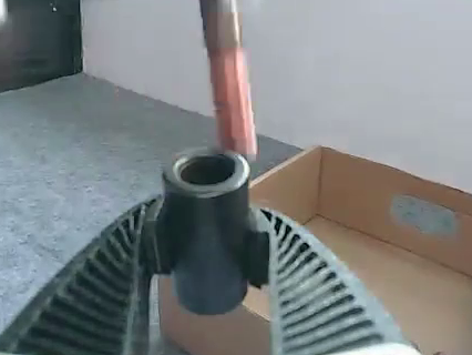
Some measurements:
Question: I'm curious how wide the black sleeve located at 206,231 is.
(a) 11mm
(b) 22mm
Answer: b

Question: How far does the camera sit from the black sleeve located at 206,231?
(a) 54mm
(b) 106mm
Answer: b

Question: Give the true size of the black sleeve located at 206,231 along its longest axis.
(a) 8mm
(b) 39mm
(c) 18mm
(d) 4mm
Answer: b

